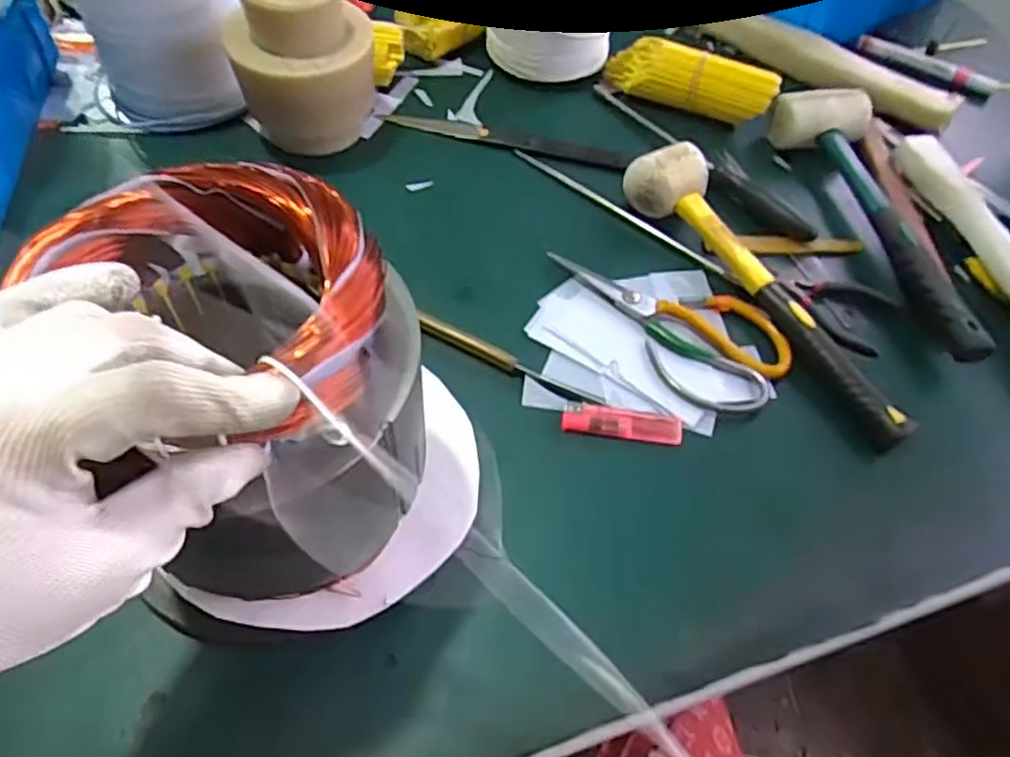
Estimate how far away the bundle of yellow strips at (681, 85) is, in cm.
62.0
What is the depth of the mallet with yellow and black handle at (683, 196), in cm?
49.0
